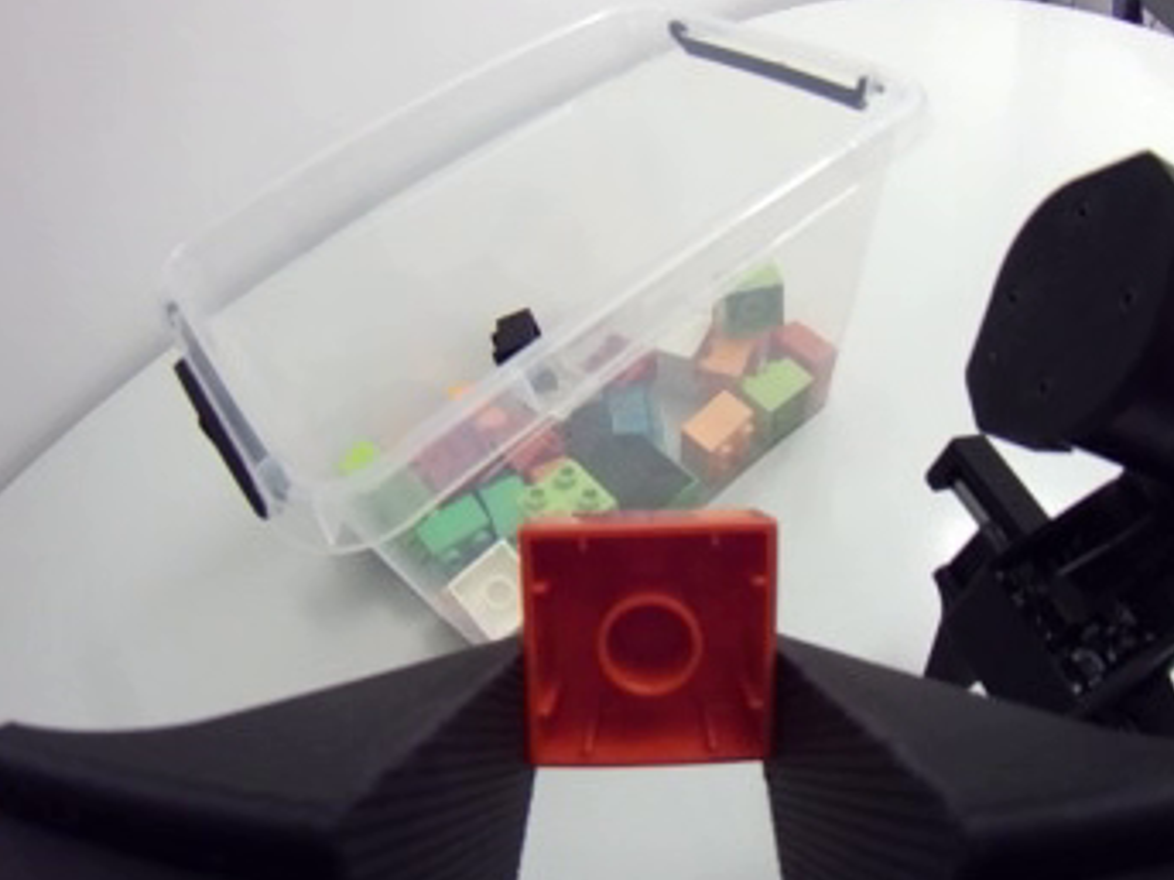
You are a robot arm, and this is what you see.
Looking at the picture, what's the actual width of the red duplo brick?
Looks like 0.032 m.
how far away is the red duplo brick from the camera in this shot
About 0.096 m.
